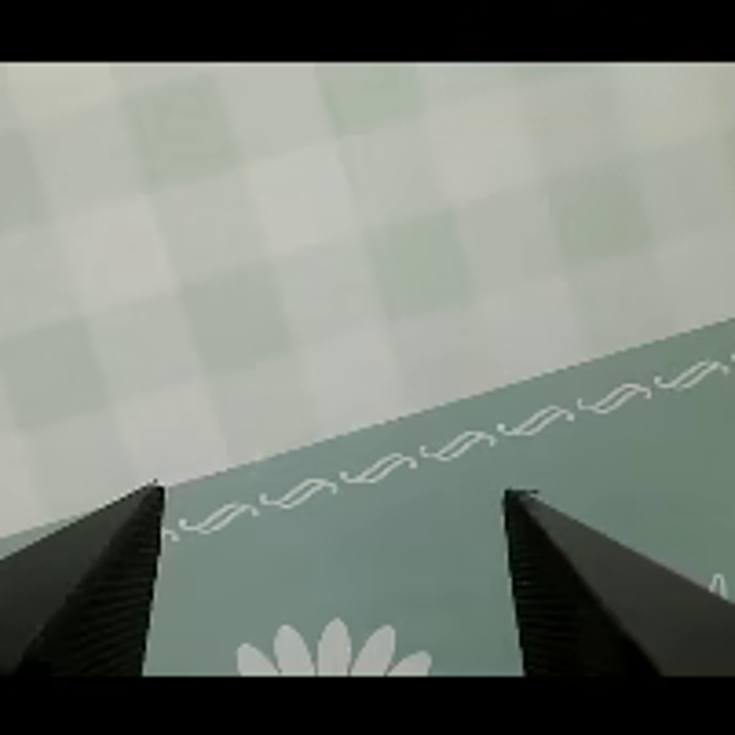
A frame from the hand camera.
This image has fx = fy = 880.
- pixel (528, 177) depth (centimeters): 37
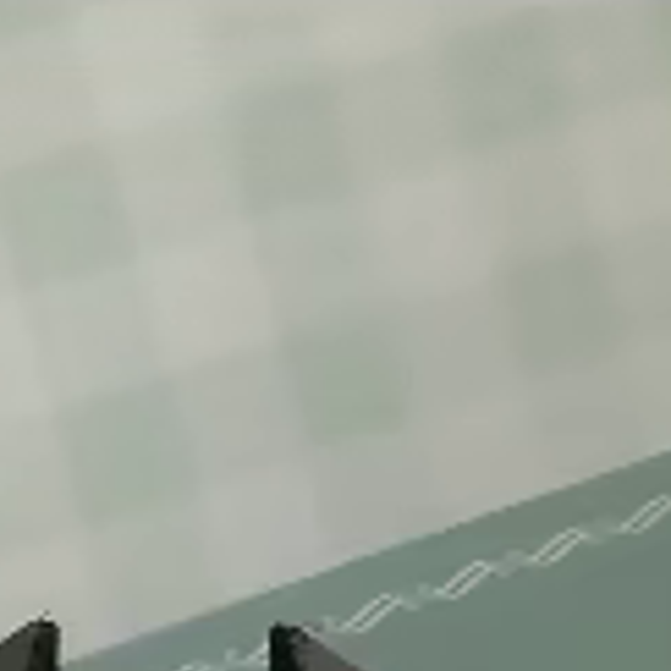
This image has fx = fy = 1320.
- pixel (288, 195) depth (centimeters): 45
